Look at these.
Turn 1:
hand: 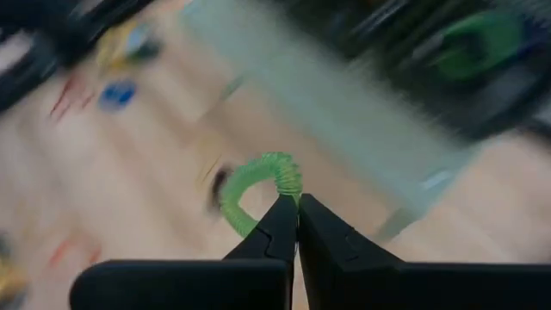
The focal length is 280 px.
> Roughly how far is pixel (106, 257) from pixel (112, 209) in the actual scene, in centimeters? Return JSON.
{"result_cm": 6.7}
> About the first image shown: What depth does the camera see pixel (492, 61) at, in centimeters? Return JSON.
{"result_cm": 20.9}
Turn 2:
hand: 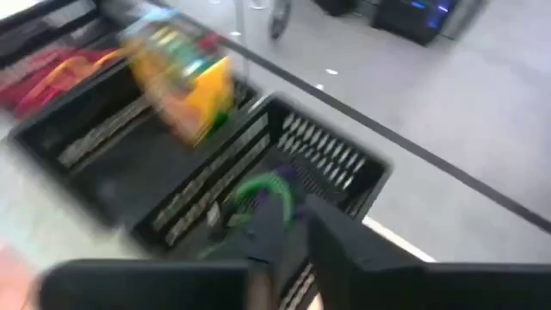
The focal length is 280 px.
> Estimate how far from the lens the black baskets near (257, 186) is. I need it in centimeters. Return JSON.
{"result_cm": 22.4}
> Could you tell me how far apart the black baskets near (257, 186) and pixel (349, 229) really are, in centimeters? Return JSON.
{"result_cm": 15.4}
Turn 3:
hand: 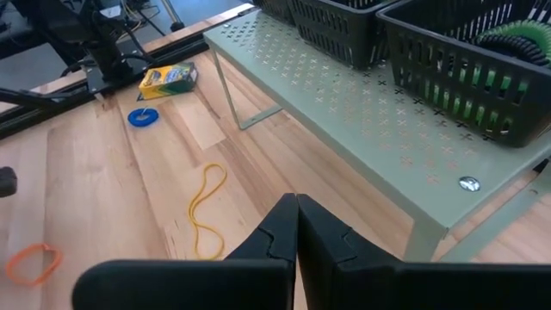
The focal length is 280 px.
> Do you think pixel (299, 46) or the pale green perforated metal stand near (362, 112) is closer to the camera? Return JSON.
{"result": "pale green perforated metal stand near (362, 112)"}
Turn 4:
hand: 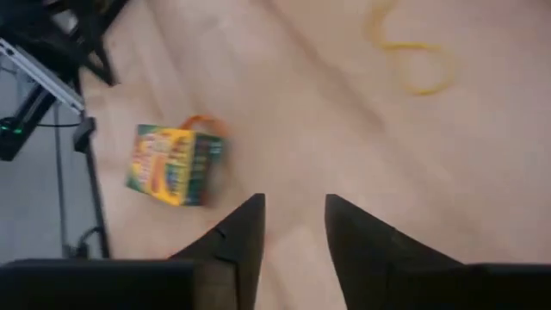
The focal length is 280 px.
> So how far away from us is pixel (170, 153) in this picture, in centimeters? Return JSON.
{"result_cm": 27.7}
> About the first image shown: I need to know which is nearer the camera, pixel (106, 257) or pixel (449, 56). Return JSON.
{"result": "pixel (449, 56)"}
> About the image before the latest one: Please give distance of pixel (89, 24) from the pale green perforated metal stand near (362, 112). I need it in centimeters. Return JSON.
{"result_cm": 52.9}
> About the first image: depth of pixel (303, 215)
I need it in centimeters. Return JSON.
{"result_cm": 8.7}
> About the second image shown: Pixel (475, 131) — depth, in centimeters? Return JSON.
{"result_cm": 164.3}
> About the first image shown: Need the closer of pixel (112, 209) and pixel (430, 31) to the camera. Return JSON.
{"result": "pixel (430, 31)"}
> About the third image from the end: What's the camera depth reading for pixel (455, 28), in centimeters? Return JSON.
{"result_cm": 206.0}
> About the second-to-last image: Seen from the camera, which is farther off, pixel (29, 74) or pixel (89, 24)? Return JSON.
{"result": "pixel (29, 74)"}
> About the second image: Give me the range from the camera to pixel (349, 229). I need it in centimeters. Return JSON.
{"result_cm": 7.4}
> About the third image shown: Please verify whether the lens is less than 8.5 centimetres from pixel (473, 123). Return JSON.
{"result": false}
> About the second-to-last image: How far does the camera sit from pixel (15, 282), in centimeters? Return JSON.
{"result_cm": 32.3}
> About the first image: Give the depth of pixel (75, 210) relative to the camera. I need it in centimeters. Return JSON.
{"result_cm": 41.2}
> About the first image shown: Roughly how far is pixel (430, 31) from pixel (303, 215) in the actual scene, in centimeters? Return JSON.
{"result_cm": 21.4}
